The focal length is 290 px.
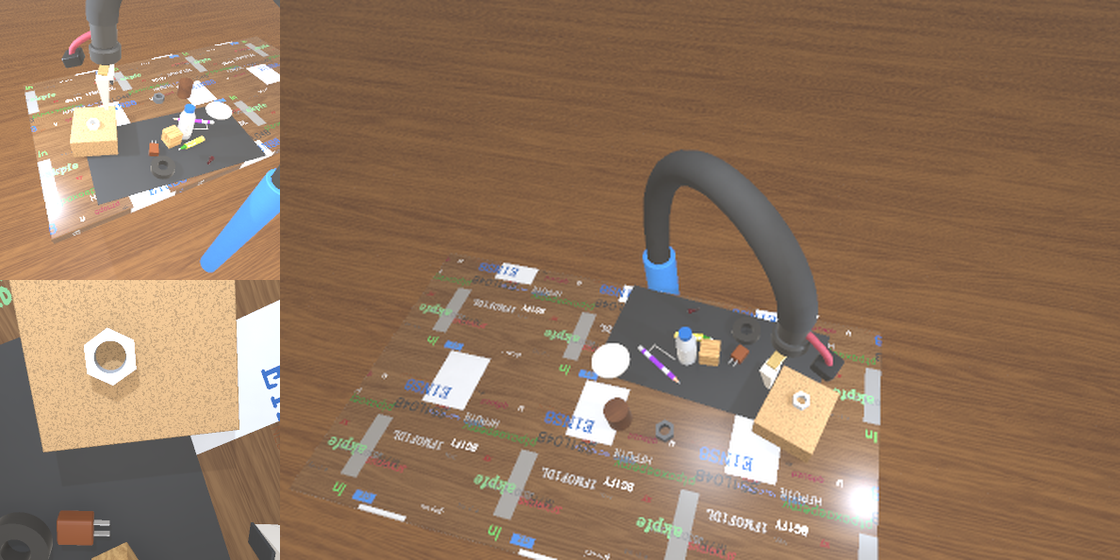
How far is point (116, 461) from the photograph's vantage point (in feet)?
0.957

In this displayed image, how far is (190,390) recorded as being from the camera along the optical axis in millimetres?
208

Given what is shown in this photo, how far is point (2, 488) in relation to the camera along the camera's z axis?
0.953 ft

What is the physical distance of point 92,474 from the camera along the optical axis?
294 millimetres
